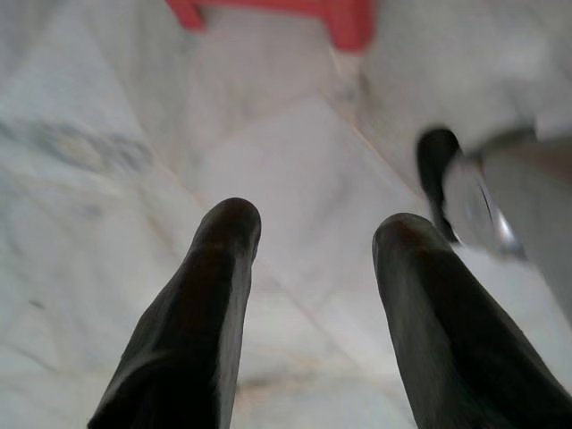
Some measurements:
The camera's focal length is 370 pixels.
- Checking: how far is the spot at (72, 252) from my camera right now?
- I'd say 80.6 cm.
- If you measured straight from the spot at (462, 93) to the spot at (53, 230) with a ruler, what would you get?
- It's about 85.1 cm.
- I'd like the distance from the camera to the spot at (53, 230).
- About 80.5 cm.
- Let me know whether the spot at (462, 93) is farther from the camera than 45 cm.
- Yes.
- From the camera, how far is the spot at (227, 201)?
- Roughly 10.5 cm.
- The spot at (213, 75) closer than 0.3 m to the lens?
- No.
